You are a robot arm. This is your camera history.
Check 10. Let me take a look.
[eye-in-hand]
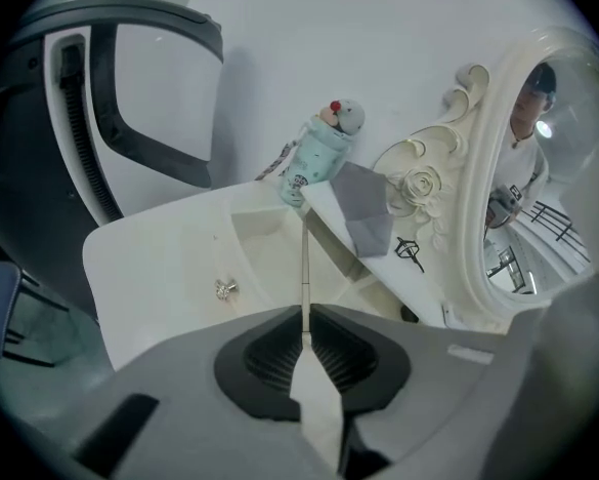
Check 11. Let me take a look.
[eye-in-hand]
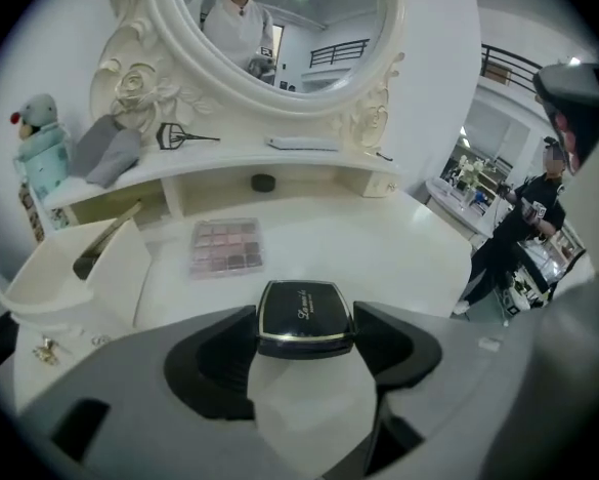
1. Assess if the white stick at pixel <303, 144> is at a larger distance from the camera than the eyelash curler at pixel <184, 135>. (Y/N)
Y
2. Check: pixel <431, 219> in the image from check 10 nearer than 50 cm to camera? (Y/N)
Y
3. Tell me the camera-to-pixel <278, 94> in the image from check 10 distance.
It's 30.7 cm away.
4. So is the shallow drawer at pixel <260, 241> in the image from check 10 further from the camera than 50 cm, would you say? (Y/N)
N
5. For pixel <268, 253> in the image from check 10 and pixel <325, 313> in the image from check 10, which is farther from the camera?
Pixel <268, 253> in the image from check 10, by depth.
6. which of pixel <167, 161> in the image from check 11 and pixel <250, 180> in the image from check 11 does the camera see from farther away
Pixel <250, 180> in the image from check 11 is farther.
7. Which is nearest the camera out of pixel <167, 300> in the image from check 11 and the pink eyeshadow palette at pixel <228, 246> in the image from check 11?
Should be pixel <167, 300> in the image from check 11.
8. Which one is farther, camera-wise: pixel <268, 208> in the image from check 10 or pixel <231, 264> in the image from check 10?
The more distant is pixel <268, 208> in the image from check 10.
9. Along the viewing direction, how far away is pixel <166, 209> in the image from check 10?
Approximately 19.2 cm.
